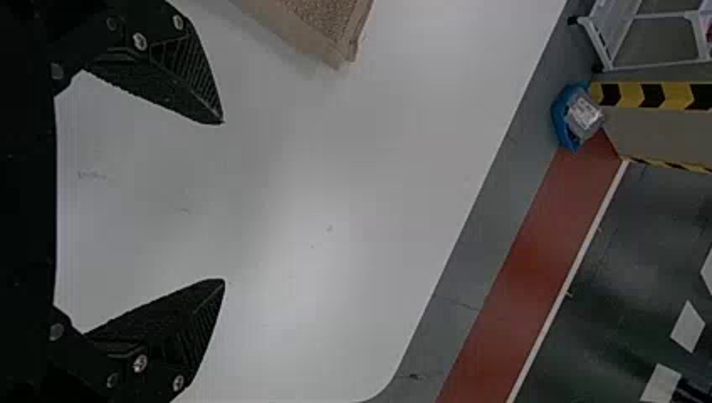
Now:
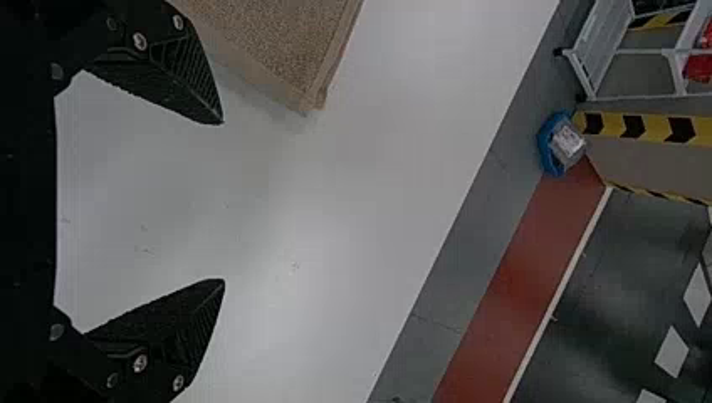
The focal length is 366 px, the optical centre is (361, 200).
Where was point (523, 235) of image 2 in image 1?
[537, 212]
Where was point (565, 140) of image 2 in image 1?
[580, 112]
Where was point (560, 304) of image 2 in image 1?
[574, 281]
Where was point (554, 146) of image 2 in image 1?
[570, 119]
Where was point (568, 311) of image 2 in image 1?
[583, 287]
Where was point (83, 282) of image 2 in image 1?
[119, 244]
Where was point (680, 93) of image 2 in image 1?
[704, 57]
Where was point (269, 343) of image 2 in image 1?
[304, 308]
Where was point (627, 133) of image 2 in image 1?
[645, 103]
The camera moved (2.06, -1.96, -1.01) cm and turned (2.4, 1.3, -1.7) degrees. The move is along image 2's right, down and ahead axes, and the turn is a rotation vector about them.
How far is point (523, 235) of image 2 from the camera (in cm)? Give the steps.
Same point in image 1: (537, 212)
Lens distortion: small
With the camera's turn undone = (537, 212) rotated by (-2.4, -1.3, 1.7) degrees = (527, 232)
Parallax in x = 527 - 523 = 4 px, too small to triangulate
Depth ≈ 207.3 cm
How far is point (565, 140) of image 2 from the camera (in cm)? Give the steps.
Same point in image 1: (580, 112)
Lens distortion: small
With the camera's turn undone = (580, 112) rotated by (-2.4, -1.3, 1.7) degrees = (569, 135)
Parallax in y = 135 - 140 = -5 px, too small to triangulate
Depth ≈ 186.3 cm
